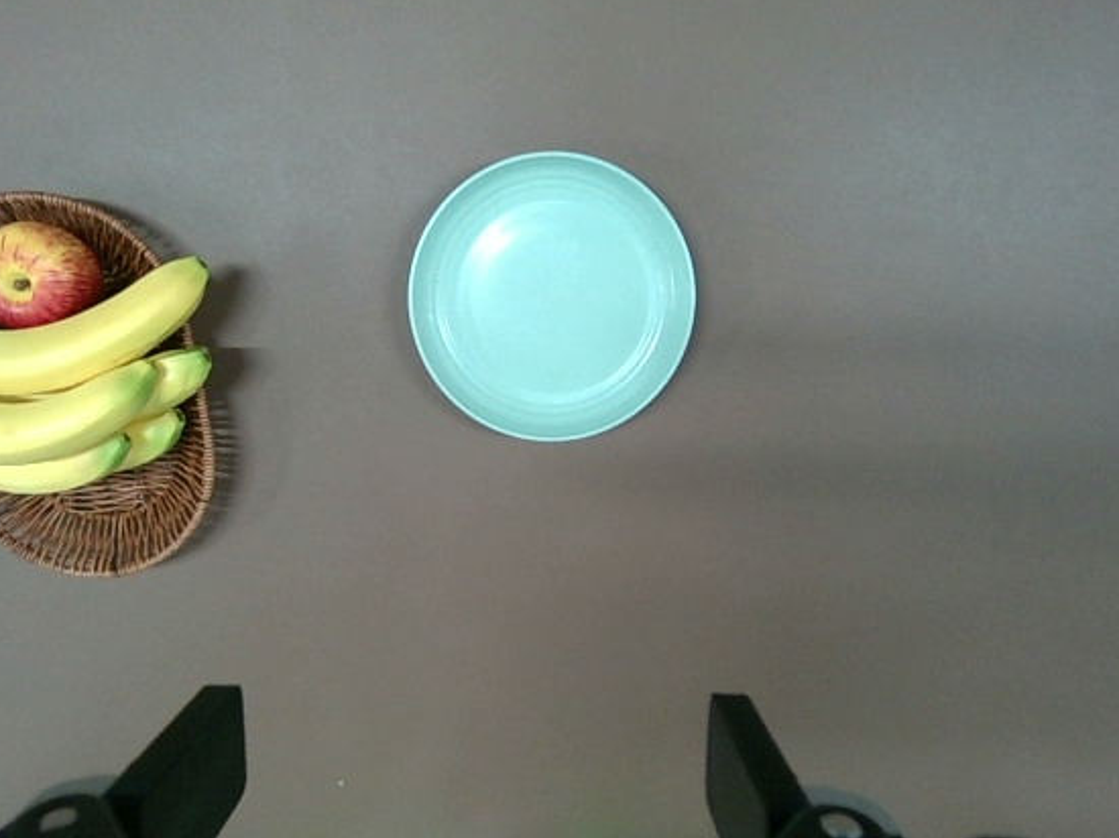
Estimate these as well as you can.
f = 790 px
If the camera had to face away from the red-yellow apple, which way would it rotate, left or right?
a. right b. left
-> a. right
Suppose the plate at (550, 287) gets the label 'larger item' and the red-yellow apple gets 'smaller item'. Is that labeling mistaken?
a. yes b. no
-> b. no
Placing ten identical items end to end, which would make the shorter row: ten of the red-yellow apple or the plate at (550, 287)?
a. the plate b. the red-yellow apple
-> b. the red-yellow apple
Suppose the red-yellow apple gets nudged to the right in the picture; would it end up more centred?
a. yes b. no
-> a. yes
